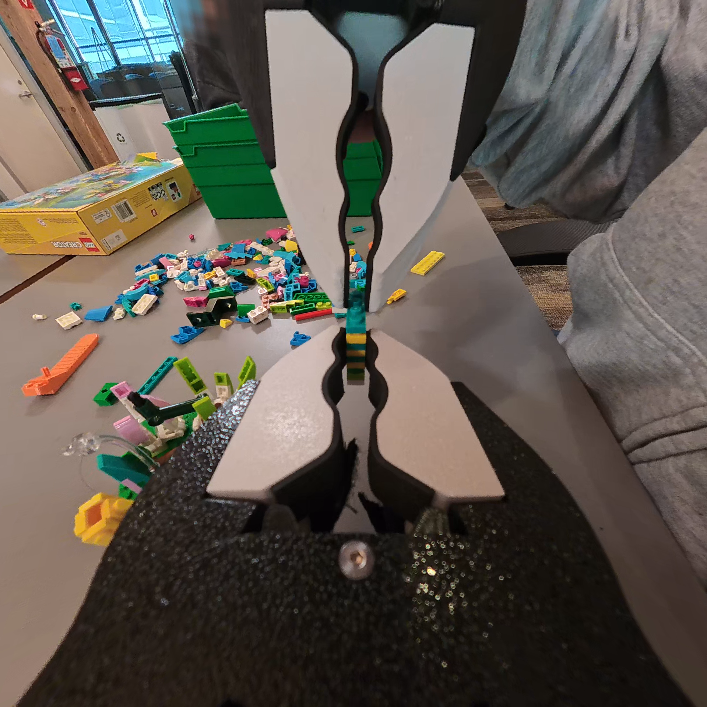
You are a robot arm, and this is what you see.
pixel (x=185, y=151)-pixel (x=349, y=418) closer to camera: pixel (x=349, y=418)
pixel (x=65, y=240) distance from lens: 16.3 inches
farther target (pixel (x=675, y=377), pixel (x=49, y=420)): pixel (x=49, y=420)
